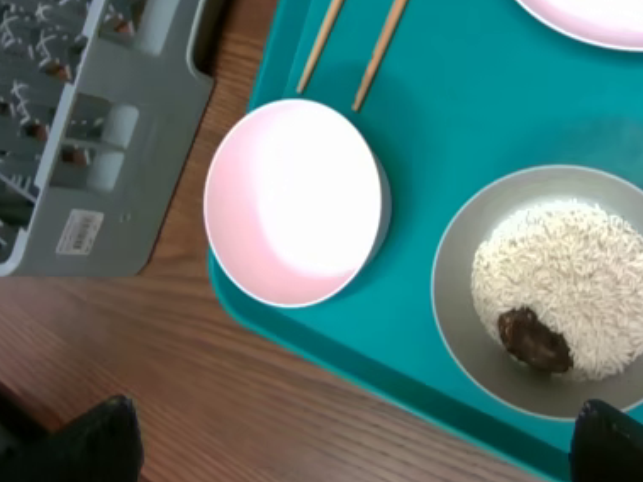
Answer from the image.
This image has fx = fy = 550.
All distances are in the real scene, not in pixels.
> Tell me the distance between the spot at 11,306 and the spot at 272,416.
288 millimetres.
> Measured from the camera, is the spot at 642,333 farther than the spot at 431,343? True or false?
False.
> From the viewpoint of this shot, is the spot at 272,416 under 600 millimetres away? True or false?
True.
> Which one is more distant from the lens: the spot at 435,229 or the spot at 11,306?
The spot at 11,306.
> I'm trying to figure out if the spot at 5,67 or the spot at 228,102 is closer to the camera. Which?
The spot at 228,102.
> Can you estimate how far the spot at 642,333 is from the spot at 435,229?
122 millimetres.
> Tell me the distance between the spot at 431,343 and the spot at 228,102.
221 millimetres.
